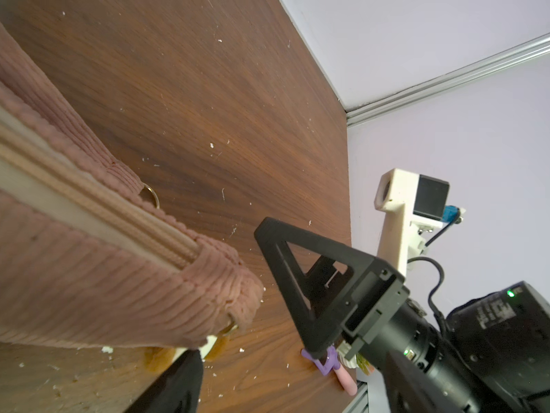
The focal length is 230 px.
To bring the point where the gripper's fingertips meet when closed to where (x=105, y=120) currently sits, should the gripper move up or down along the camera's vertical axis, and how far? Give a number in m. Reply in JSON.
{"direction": "up", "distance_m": 0.116}

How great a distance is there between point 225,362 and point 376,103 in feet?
2.311

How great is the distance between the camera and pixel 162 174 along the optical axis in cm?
21.9

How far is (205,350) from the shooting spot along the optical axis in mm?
219

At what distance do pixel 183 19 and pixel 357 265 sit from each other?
29.8cm

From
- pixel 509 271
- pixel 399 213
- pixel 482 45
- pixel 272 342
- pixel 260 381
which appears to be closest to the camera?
pixel 399 213

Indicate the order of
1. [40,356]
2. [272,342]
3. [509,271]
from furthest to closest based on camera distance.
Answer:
[509,271] > [272,342] > [40,356]

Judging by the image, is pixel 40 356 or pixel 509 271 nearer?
pixel 40 356

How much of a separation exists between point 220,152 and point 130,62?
0.347 ft

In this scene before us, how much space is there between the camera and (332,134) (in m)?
0.637

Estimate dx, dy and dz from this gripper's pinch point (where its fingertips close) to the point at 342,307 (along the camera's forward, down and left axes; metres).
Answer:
(0.034, -0.003, -0.031)

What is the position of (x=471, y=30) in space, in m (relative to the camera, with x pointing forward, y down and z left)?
(0.469, -0.340, -0.408)

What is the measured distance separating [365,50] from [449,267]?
502 mm

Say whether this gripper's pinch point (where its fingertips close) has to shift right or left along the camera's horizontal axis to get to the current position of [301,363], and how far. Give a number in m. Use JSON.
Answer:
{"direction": "right", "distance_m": 0.035}

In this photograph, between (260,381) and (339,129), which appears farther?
(339,129)

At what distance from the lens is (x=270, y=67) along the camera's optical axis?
40.3cm

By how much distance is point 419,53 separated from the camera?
0.529 meters

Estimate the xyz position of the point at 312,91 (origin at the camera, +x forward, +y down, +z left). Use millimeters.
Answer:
(562, -253, -93)

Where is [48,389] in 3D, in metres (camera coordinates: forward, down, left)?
(0.135, 0.097, 0.129)

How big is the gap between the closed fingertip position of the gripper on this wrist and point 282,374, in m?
0.276

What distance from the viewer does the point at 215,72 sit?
29.2 centimetres

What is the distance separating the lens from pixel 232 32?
1.106 feet

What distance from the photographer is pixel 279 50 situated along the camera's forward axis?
1.467 feet

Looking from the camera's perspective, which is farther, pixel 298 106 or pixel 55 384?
pixel 298 106

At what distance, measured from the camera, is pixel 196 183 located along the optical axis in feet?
0.816

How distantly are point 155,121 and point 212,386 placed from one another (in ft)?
0.794

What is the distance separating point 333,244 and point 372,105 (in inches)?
26.41
